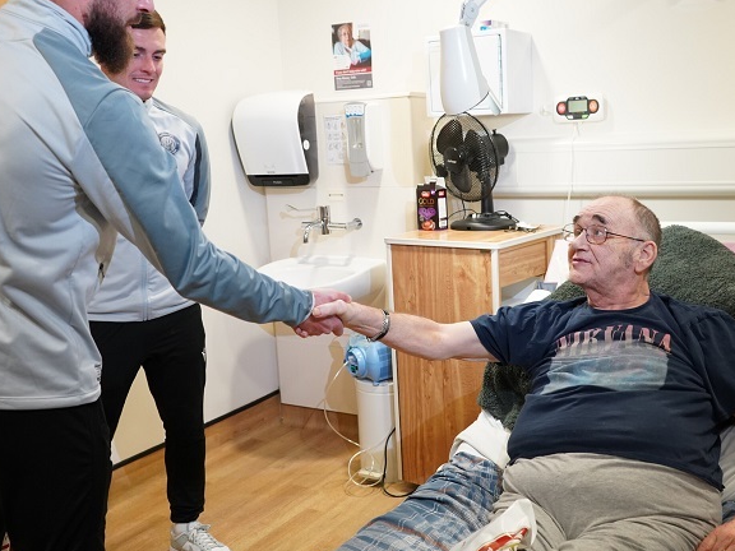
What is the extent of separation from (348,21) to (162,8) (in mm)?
826

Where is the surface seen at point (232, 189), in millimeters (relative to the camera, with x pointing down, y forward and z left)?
(-397, 3732, 618)

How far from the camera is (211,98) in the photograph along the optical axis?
3595mm

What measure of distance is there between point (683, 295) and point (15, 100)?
1614mm

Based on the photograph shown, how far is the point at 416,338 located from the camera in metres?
2.04

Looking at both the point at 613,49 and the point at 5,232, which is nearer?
the point at 5,232

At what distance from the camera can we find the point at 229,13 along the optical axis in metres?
3.66

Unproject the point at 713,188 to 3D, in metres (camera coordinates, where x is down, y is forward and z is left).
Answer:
(-0.31, 2.82, -1.25)

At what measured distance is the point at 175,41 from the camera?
11.2 feet

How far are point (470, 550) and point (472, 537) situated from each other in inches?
2.1

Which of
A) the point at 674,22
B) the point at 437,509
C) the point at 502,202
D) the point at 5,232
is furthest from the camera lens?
the point at 502,202

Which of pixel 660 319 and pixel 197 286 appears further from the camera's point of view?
pixel 660 319

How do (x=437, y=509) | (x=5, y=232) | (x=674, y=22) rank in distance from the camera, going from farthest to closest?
(x=674, y=22) > (x=437, y=509) > (x=5, y=232)

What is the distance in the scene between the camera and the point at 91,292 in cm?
153

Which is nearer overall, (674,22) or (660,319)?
(660,319)

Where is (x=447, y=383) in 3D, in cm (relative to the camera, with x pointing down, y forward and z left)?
(39, 289, -29)

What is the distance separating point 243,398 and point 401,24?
1873 millimetres

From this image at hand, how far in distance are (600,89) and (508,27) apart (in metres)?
0.46

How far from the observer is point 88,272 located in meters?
1.50

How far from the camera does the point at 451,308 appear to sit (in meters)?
2.85

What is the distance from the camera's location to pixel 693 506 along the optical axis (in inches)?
65.0

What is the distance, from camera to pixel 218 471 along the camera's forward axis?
334 cm

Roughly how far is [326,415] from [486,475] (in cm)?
183
